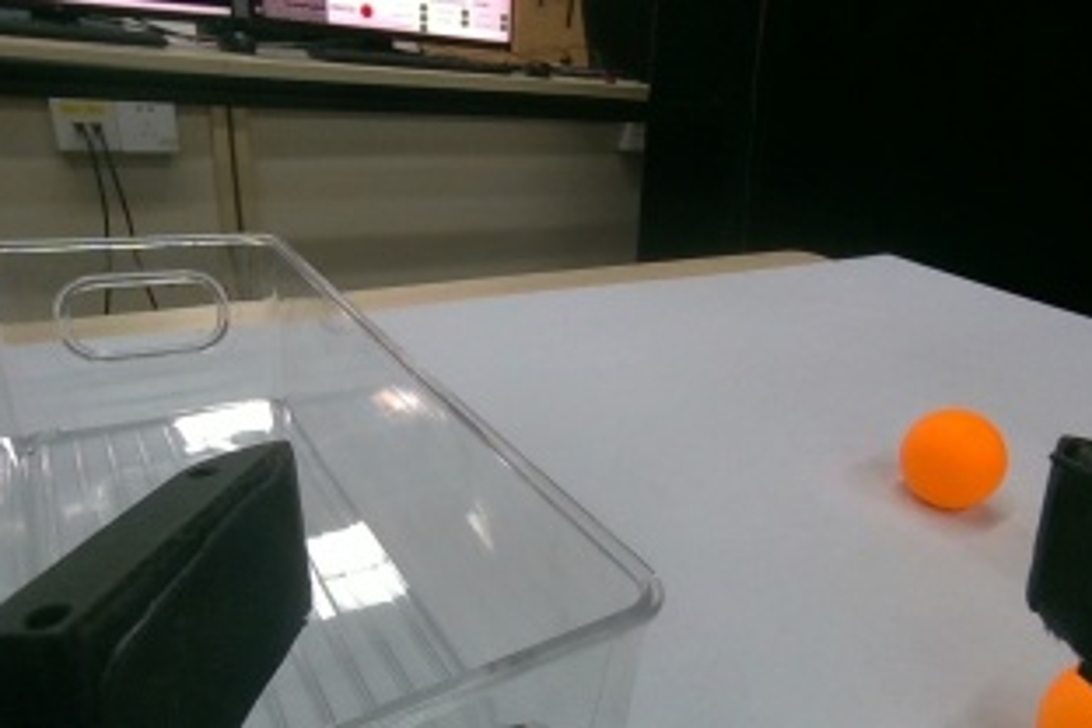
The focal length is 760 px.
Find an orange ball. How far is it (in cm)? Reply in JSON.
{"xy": [953, 449], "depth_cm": 29.0}
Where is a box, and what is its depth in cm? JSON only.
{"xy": [162, 351], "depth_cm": 29.8}
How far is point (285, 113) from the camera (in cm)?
135.9
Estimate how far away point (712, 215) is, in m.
1.377
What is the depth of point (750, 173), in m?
1.284
